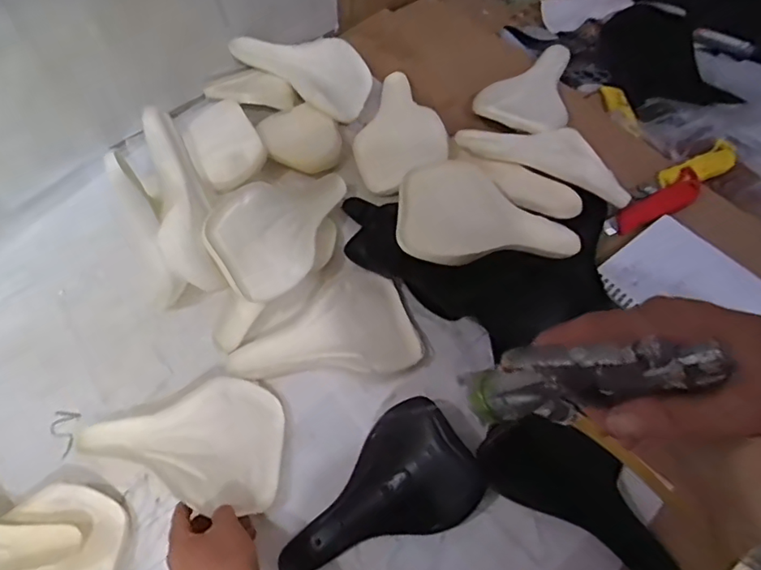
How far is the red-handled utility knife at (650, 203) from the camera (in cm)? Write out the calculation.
Edge pixels: (608, 236), (698, 177)
Physical size across the line of sight: about 13.9 cm
Apparent size = sqrt((698 - 608)^2 + (236 - 177)^2) = 108 px
Focal length: about 540 px
Depth = focal length * physical size / apparent size = 540 * 13.9 / 108 = 69.5 cm
